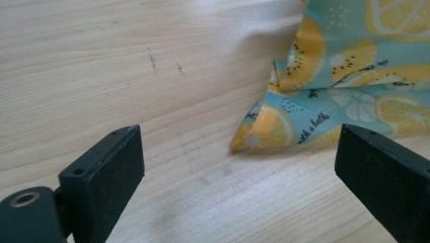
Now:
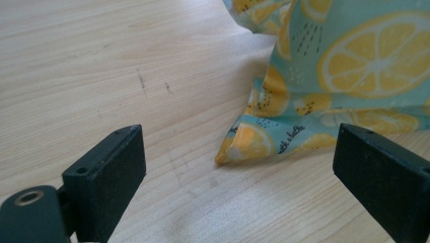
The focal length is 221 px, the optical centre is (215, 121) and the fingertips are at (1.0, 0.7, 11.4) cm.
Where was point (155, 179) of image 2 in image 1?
[165, 164]
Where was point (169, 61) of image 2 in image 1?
[182, 42]
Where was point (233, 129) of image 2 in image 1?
[251, 114]
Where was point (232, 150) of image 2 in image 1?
[250, 136]
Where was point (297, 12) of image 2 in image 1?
out of view
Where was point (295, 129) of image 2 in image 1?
[320, 117]
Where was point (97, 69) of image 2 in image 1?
[106, 45]
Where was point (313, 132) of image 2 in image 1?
[337, 123]
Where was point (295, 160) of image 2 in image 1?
[314, 152]
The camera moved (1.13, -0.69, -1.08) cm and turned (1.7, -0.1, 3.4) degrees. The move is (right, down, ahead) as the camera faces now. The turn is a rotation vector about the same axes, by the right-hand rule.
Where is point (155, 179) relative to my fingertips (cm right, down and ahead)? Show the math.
Same point in image 1: (165, 164)
Lens distortion: small
With the camera's turn undone = (165, 164) rotated by (-1.7, 0.1, -3.4) degrees = (168, 174)
Shift in x = 168 - 155 = 13 px
Pixels from centre = 168 - 215 = -47 px
Depth = (focal length * move right - pixels from centre * move ahead) / shift = (221 * 1.13 - (-47) * (-1.08)) / 13 = (249.73 - 50.76) / 13 = 198.97 / 13 = 15.3 cm
Right of the camera = (x - centre x) * depth / focal length = (155 - 215) * 15.3 / 221 = -4.2 cm
Down from the camera = (y - centre y) * depth / focal length = (179 - 121) * 15.3 / 221 = 4.0 cm
Offset = (right, down, depth) - fingertips = (-4.2, 4.0, 15.3) - (1.0, 0.7, 11.4) = (-5.2, 3.3, 3.9) cm
Would the fingertips close on that exact spot? no
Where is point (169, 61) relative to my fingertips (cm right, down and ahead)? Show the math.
Same point in image 1: (182, 42)
Lens distortion: small, but the parallax is too slight for a reliable depth
Depth by eye ≈ 22.8 cm
Right of the camera = (x - centre x) * depth / focal length = (169 - 215) * 22.8 / 221 = -4.7 cm
Down from the camera = (y - centre y) * depth / focal length = (61 - 121) * 22.8 / 221 = -6.2 cm
Offset = (right, down, depth) - fingertips = (-4.7, -6.2, 22.8) - (1.0, 0.7, 11.4) = (-5.7, -6.9, 11.4) cm
Would the fingertips close on that exact spot? no
